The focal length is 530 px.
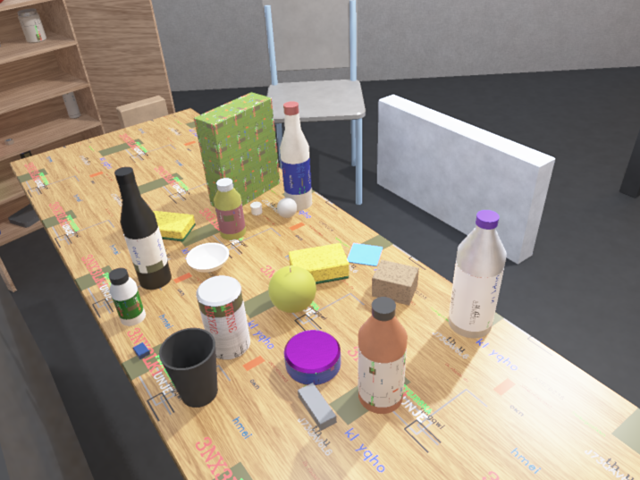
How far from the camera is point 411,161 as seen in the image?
2.396 meters

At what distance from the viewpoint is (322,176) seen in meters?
2.760

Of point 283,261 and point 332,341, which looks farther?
point 283,261

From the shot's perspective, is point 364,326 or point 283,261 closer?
point 364,326

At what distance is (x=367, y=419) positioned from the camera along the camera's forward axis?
2.408 feet

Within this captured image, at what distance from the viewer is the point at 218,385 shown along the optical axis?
2.593 ft

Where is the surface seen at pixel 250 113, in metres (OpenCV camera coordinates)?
(-0.144, -0.264, 1.104)

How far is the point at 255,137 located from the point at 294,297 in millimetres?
430

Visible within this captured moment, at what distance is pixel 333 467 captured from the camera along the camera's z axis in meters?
0.680

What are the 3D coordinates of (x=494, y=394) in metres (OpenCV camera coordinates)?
(0.246, 0.218, 0.759)

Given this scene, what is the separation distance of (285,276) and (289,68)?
1.881 meters

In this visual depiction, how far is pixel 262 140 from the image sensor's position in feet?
3.808

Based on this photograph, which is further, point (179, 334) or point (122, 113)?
point (122, 113)

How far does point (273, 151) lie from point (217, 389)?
23.44 inches

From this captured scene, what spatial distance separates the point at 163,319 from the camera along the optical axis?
0.908 m

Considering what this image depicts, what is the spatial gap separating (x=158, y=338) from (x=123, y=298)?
0.282 ft

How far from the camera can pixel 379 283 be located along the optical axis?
90.8cm
